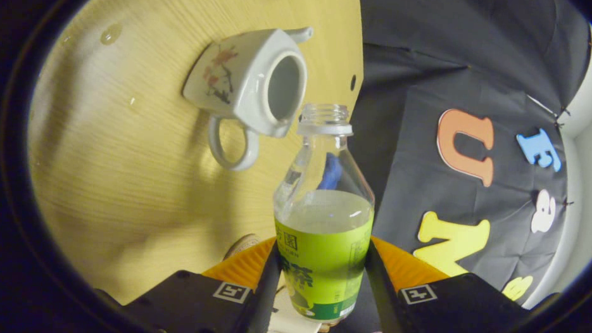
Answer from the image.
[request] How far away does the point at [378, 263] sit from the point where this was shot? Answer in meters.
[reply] It's 0.097 m away.
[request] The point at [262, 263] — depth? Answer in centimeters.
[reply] 10.4 cm from the camera.
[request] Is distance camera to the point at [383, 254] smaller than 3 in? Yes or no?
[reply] no
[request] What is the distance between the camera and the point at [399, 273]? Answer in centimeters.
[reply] The depth is 8.1 cm.
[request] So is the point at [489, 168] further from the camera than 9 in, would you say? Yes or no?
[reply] yes
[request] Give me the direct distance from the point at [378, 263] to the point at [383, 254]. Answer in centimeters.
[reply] Straight line: 0.8 cm.
